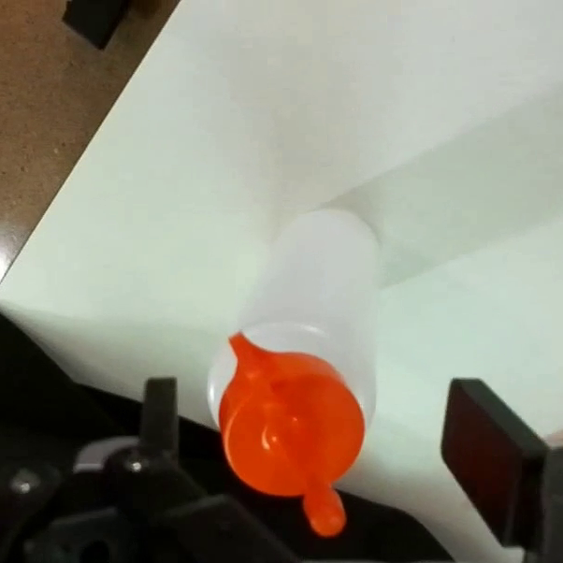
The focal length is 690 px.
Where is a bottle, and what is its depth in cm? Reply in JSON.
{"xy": [292, 394], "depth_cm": 19.7}
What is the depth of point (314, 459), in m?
0.20
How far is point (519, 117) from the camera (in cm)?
30.5
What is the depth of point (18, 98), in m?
1.16
